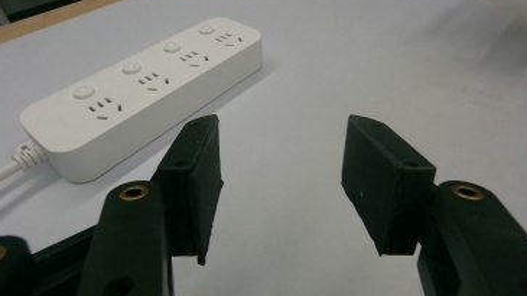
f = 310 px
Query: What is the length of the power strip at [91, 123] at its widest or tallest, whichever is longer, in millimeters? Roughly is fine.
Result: About 192 mm.
